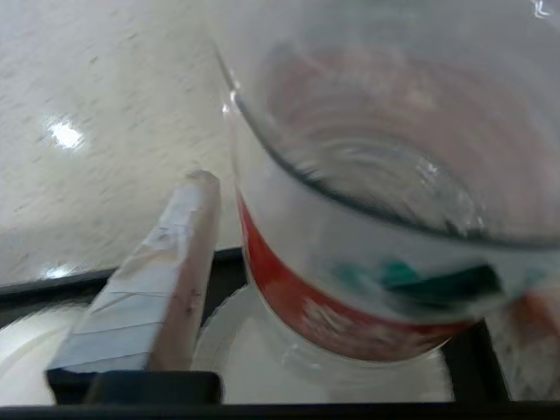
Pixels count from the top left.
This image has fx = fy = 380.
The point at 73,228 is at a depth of 19.6 cm.
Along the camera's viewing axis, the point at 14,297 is 17.8 cm out.
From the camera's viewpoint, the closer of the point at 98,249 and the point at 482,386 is the point at 482,386.
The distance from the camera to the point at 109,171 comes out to 20.5 cm.
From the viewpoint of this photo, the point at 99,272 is 18.6 cm away.
